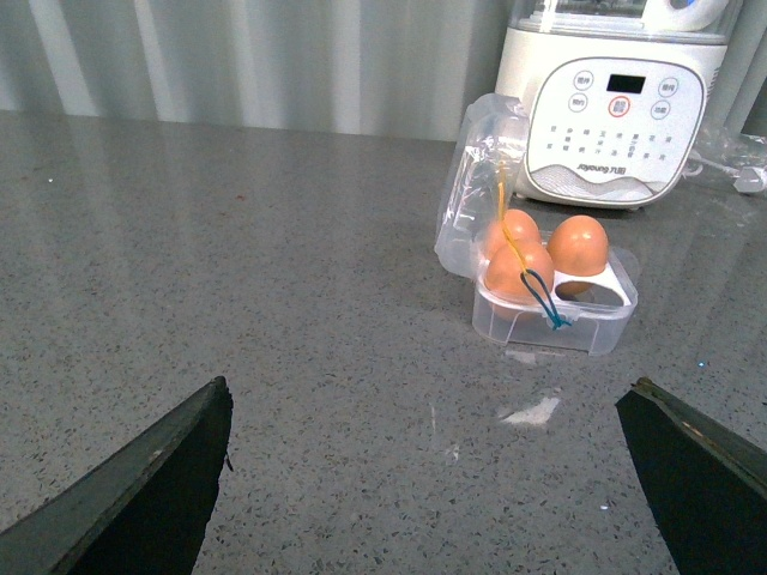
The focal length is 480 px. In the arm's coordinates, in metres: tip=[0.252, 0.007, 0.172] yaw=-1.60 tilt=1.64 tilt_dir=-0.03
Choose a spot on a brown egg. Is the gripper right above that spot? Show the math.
Brown egg: at (523, 228)
Where the gripper would land: below the picture
Gap right in the picture ~ 0.089 m
Gap up in the picture ~ 0.232 m
Picture right, in the arm's axes = (cos(yaw), sin(yaw)) = (cos(-1.60), sin(-1.60)) = (-0.029, -1.000)
Picture up, in the arm's axes = (-sin(yaw), cos(yaw)) = (1.000, -0.029)
Move = gap right * picture right + gap up * picture up = 0.089 * (-0.029, -1.000) + 0.232 * (1.000, -0.029) = (0.229, -0.096) m
Target = tip + move = (0.252, 0.007) + (0.229, -0.096) = (0.481, -0.089) m
Distance to move = sqrt(0.229**2 + (-0.096)**2) = 0.248 m
Lined up (within 0.02 m)? 0.248 >= 0.02, so no
